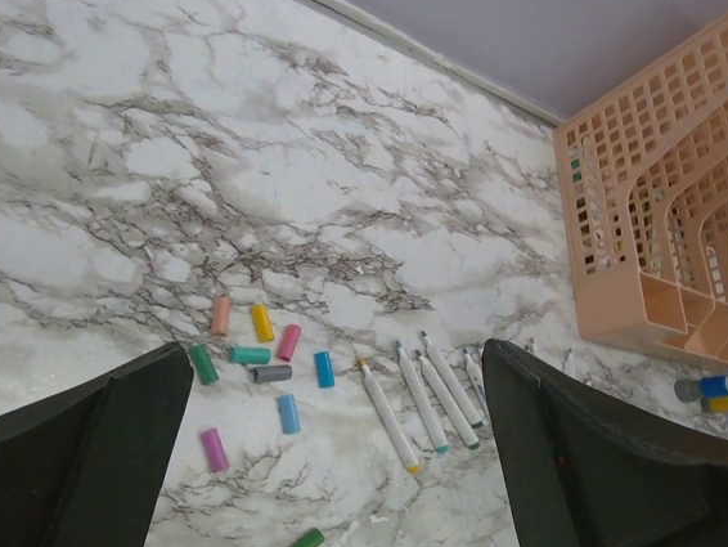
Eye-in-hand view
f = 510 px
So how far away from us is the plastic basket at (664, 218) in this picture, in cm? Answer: 65.8 cm
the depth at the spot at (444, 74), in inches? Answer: 26.1 in
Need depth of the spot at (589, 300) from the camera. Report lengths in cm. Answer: 63.3 cm
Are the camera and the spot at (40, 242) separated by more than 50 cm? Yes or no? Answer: no
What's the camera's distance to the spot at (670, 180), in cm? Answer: 66.9 cm
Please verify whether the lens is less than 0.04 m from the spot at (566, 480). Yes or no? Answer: no
